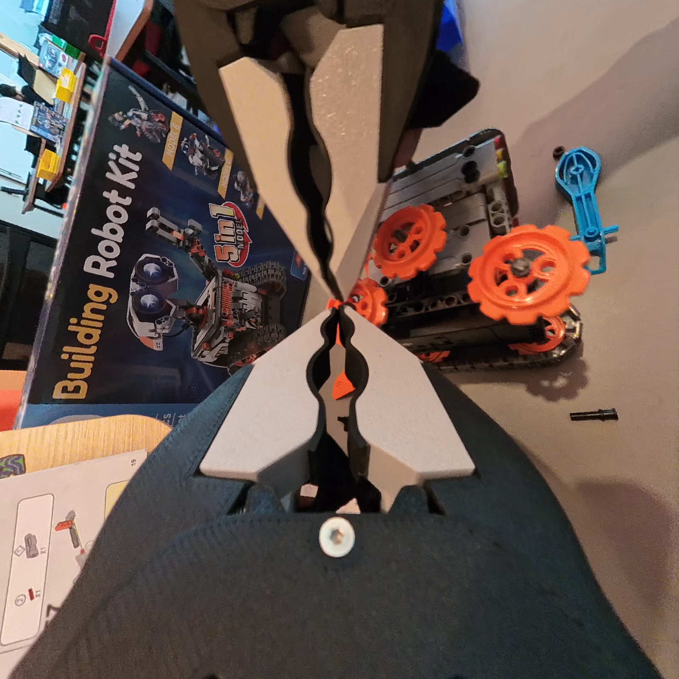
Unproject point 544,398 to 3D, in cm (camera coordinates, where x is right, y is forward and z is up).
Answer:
(15.1, 21.1, -4.4)

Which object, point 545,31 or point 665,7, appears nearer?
point 665,7

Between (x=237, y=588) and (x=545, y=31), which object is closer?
(x=237, y=588)

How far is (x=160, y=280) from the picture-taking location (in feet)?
0.812

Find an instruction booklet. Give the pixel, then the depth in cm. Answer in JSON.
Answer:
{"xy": [44, 544], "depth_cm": 16.8}

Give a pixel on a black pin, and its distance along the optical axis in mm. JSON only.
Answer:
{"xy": [593, 415], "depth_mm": 190}

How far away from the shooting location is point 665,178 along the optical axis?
0.623 feet

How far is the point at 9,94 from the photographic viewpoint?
332.6 cm

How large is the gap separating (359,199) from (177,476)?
0.107 metres

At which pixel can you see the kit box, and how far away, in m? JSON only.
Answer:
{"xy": [147, 257], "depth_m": 0.239}

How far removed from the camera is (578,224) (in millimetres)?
202

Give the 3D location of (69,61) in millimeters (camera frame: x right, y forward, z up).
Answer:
(-3154, 3332, 3253)

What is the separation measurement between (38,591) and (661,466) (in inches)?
14.51

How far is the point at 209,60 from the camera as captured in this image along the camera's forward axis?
10.3cm

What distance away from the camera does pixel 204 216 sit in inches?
10.50

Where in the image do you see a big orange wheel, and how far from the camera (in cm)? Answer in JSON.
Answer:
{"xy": [527, 273], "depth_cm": 10.9}

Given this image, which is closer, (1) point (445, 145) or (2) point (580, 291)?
(2) point (580, 291)

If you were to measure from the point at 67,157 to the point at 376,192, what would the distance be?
4.229 metres

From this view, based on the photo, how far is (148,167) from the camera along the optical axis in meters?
0.232

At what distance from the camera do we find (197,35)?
10.0 centimetres

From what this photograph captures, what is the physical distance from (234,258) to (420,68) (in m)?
0.247

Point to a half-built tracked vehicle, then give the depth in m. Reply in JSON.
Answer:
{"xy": [459, 305], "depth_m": 0.142}

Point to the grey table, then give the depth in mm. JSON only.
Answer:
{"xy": [606, 92], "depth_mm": 216}
